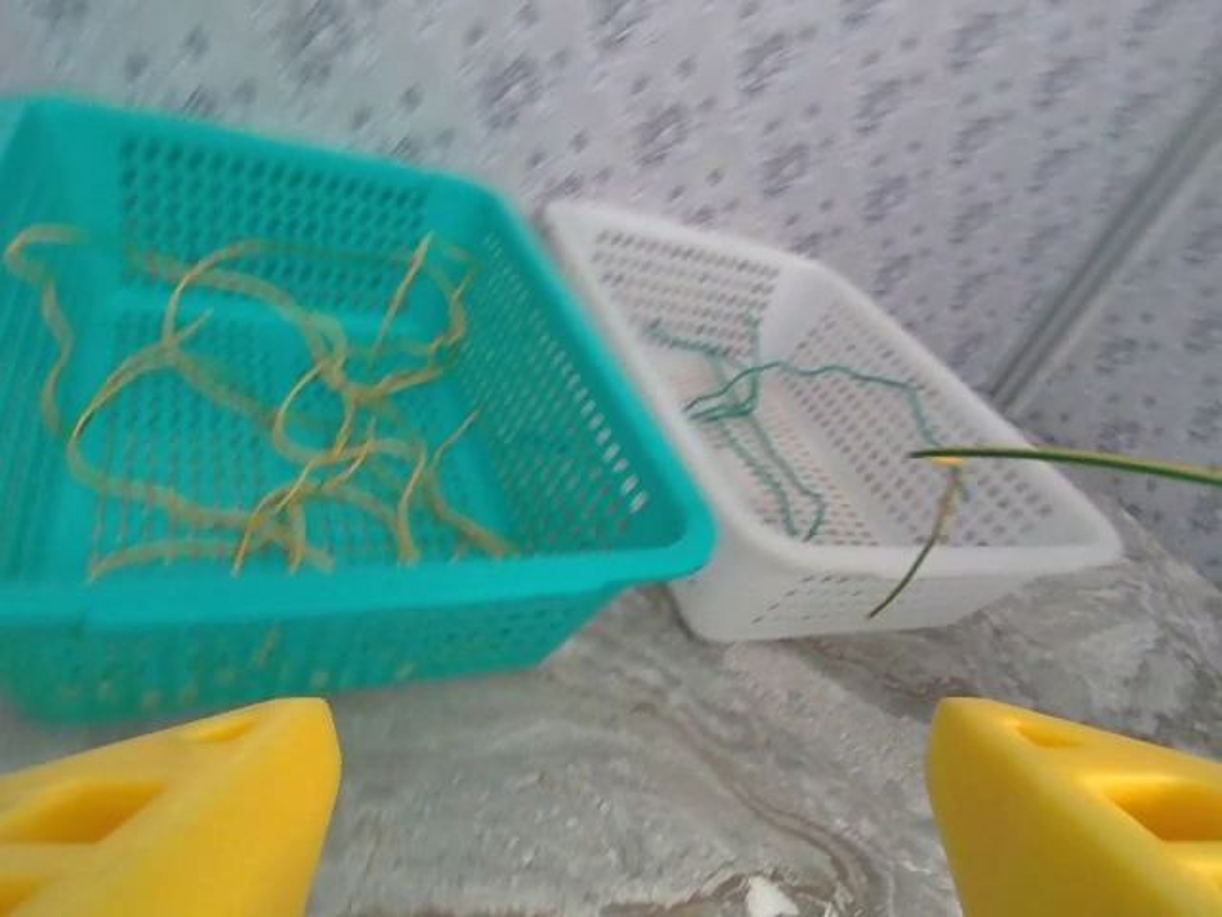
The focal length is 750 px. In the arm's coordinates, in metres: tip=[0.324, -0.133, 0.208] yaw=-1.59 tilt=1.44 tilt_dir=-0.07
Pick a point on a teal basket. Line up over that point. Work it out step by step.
Teal basket: pixel (562, 467)
Spot straight below the gripper: below the picture
Gap right in the picture: about 0.011 m
Gap up in the picture: about 0.240 m
Picture right, in the arm's axes = (cos(yaw), sin(yaw)) = (cos(-1.59), sin(-1.59)) = (-0.019, -1.000)
Picture up, in the arm's axes = (-sin(yaw), cos(yaw)) = (1.000, -0.019)
Move = gap right * picture right + gap up * picture up = 0.011 * (-0.019, -1.000) + 0.240 * (1.000, -0.019) = (0.240, -0.016) m
Goal = tip + move = (0.324, -0.133) + (0.240, -0.016) = (0.564, -0.149) m
Length of the move = sqrt(0.240^2 + (-0.016)^2) = 0.241 m
Already lined up (within 0.02 m)? 0.241 >= 0.02, so no
